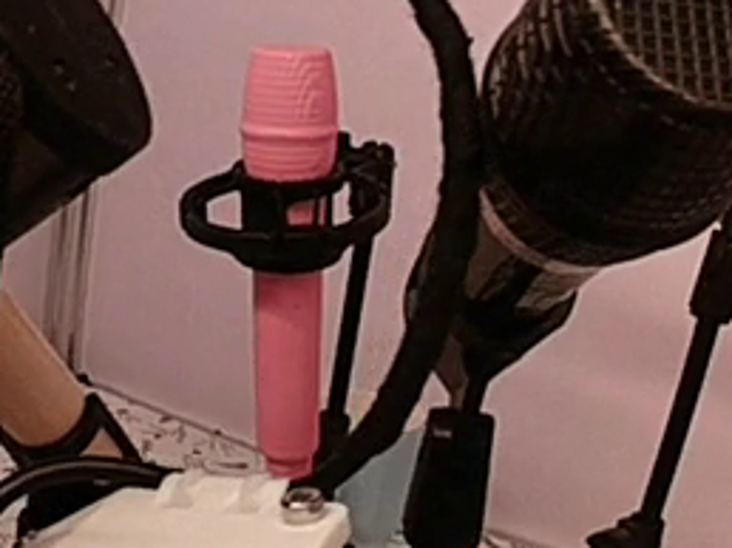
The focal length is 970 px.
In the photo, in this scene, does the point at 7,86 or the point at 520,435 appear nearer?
the point at 7,86

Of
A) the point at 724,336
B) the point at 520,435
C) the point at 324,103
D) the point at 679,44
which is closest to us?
the point at 679,44

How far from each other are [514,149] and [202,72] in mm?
785

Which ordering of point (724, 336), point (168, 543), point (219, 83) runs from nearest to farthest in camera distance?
point (168, 543), point (724, 336), point (219, 83)

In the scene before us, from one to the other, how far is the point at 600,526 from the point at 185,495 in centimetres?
68.1

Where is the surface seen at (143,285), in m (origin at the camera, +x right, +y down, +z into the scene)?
(-0.222, 0.012, 0.949)

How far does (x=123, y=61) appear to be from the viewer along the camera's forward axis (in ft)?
0.55

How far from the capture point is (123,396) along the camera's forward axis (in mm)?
972

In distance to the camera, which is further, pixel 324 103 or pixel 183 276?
pixel 183 276

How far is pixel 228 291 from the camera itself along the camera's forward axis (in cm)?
90.5

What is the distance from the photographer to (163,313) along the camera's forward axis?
94.2cm

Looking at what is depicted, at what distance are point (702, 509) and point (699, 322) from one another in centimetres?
33.6

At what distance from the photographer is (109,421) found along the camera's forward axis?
353mm

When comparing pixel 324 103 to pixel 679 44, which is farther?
pixel 324 103

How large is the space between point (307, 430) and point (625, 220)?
13.90 inches

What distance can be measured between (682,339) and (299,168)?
1.385 feet

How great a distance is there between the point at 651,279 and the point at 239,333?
1.266 feet

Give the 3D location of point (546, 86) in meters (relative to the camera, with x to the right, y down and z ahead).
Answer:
(0.025, -0.026, 0.129)

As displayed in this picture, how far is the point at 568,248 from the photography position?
6.07 inches

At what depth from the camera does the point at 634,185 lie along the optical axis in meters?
0.13

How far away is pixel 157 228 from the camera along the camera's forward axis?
934 mm

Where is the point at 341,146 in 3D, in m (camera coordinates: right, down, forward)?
(-0.011, -0.059, 0.444)

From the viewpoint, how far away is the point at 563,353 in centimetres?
76.8
